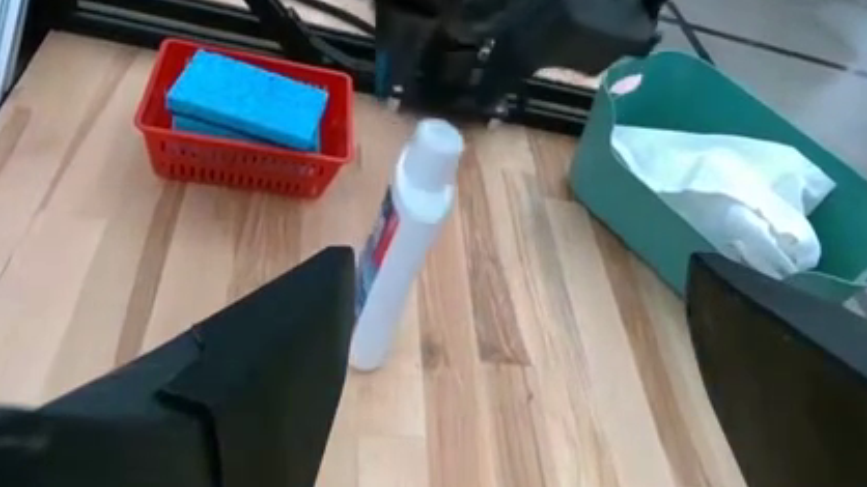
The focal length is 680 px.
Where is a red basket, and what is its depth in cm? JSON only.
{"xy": [193, 158], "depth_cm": 49.0}
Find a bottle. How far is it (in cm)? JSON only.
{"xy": [420, 197], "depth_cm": 35.2}
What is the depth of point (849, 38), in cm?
407.2
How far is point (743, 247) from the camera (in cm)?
56.1
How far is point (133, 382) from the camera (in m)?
0.065
